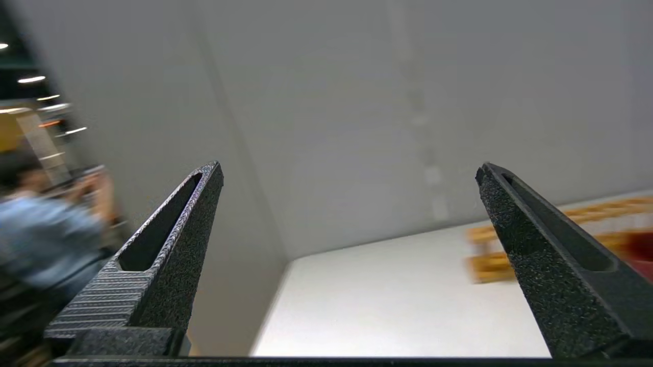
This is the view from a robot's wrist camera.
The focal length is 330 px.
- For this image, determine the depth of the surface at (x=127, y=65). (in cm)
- approximately 71.8 centimeters
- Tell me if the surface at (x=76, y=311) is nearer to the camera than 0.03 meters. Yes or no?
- no
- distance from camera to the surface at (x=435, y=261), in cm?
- approximately 62.3 centimeters
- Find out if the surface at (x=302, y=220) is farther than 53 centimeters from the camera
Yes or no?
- yes
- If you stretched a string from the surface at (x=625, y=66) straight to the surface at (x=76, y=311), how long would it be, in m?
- approximately 0.857 meters
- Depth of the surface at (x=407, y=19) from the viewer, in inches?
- approximately 25.0 inches
